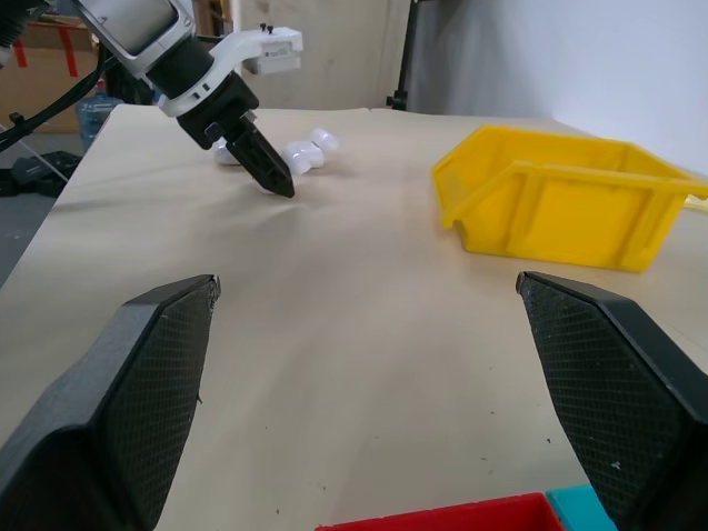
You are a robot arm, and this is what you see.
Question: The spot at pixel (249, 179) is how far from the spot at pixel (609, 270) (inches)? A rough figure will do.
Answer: 13

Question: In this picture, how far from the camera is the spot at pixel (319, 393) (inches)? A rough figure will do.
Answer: 8

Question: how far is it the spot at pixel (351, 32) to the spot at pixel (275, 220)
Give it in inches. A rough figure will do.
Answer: 31

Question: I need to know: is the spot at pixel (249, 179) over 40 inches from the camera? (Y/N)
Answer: N

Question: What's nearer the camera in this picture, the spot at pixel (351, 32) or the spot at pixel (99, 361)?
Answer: spot at pixel (99, 361)

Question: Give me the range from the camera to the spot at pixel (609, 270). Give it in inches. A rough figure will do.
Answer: 14

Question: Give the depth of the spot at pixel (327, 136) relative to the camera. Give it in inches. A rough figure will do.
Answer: 18

